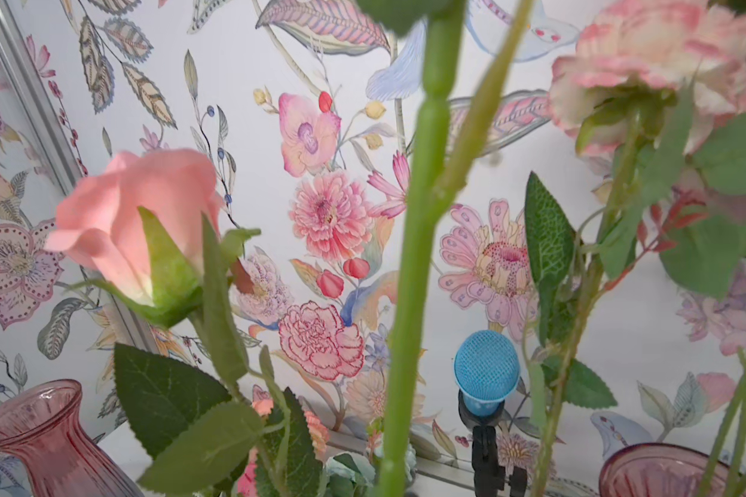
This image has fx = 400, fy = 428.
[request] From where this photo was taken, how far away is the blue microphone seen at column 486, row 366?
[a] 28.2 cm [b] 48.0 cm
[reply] a
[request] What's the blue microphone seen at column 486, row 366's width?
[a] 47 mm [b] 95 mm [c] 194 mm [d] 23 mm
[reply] a
